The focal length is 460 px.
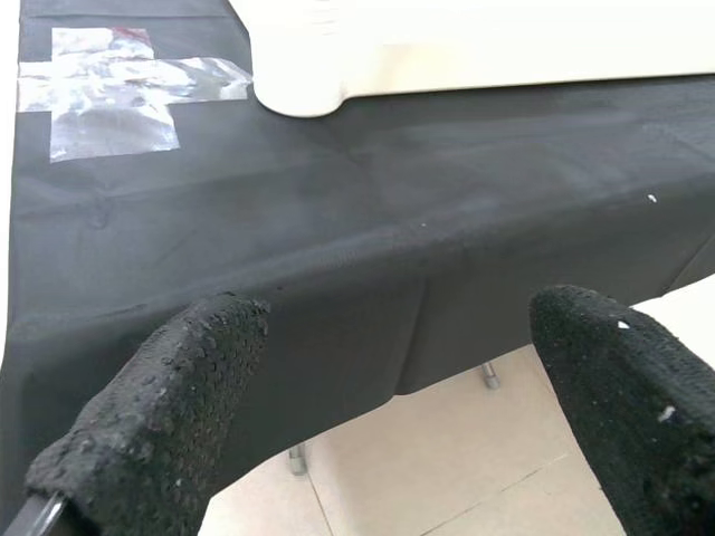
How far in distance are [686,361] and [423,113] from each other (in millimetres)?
229

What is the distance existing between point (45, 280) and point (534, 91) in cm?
30.8

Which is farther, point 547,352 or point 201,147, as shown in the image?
point 201,147

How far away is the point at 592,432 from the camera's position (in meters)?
0.078

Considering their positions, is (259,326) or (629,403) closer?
(629,403)

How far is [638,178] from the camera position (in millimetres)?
256

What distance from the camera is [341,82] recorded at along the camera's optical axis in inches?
9.33

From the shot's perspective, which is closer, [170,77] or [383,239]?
[383,239]

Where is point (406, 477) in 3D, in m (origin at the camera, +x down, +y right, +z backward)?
(0.385, 0.095, -0.865)

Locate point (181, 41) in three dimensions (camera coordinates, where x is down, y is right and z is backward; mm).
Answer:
(-152, -112, -289)

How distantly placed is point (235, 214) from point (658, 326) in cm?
15.7

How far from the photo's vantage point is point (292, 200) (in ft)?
0.654

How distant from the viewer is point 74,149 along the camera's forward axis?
0.204 m

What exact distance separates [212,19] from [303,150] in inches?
6.66

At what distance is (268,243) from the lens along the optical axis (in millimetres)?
180

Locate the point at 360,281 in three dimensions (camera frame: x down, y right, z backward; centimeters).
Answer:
(0.3, 0.2, -18.1)

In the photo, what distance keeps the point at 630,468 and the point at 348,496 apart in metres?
0.847

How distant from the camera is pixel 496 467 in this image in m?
0.909

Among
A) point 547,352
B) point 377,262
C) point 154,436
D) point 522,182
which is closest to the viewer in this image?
point 154,436

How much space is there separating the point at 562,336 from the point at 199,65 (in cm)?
26.7

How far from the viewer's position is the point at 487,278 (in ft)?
0.704

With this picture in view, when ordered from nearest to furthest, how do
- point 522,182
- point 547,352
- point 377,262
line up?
point 547,352
point 377,262
point 522,182

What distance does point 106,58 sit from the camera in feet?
0.865
